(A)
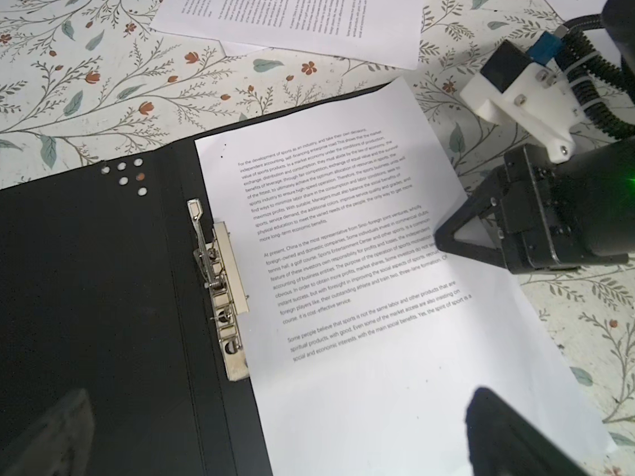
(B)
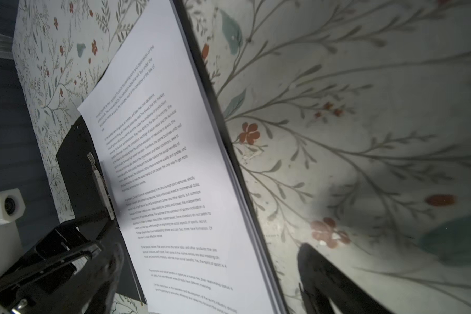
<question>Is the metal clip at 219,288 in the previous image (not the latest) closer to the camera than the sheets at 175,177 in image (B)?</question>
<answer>No</answer>
